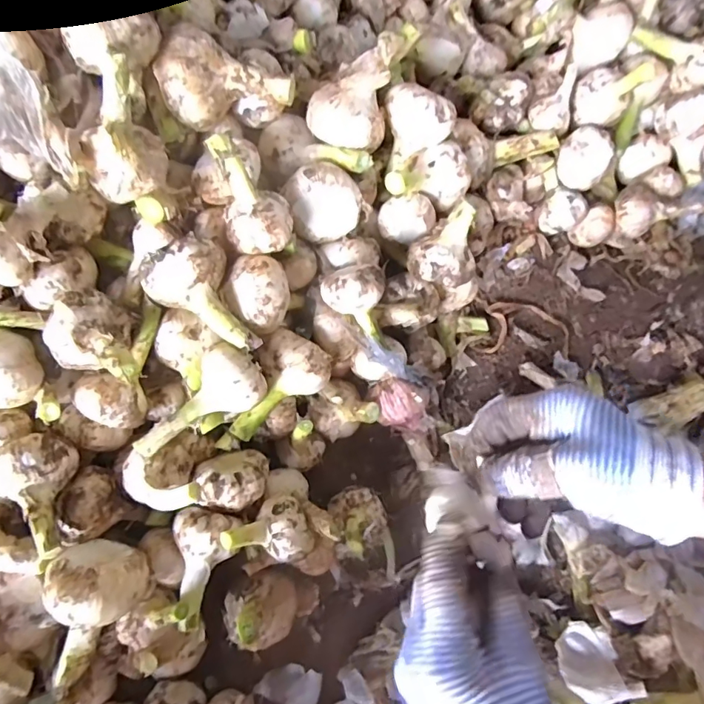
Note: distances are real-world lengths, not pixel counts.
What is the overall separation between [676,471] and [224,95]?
0.38m

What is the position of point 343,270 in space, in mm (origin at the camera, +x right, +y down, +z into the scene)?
(-7, -66, 389)

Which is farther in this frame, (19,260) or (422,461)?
(422,461)

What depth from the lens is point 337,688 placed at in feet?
1.32

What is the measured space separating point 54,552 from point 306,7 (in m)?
0.49

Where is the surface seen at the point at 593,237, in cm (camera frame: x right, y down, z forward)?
(24.5, -11.6, 49.0)

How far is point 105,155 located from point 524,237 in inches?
15.71

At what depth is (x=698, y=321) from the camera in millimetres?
493

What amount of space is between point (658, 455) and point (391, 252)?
11.31 inches

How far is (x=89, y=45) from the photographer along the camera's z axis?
304mm

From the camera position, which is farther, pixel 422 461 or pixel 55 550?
pixel 422 461

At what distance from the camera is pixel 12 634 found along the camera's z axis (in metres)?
0.36

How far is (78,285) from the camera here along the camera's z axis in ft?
1.15

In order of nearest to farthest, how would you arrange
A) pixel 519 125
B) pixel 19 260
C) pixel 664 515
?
pixel 664 515, pixel 19 260, pixel 519 125

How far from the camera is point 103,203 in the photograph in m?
0.36

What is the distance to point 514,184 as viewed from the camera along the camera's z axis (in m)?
0.47

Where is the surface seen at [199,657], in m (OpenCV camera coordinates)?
(-0.124, 0.248, 0.391)

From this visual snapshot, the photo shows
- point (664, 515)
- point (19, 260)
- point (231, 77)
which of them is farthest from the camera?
point (231, 77)

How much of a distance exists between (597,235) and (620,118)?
121mm

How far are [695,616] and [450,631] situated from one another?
22.3 centimetres

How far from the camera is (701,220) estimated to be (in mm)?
521

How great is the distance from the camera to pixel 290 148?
0.40 metres

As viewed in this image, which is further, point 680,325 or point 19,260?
point 680,325
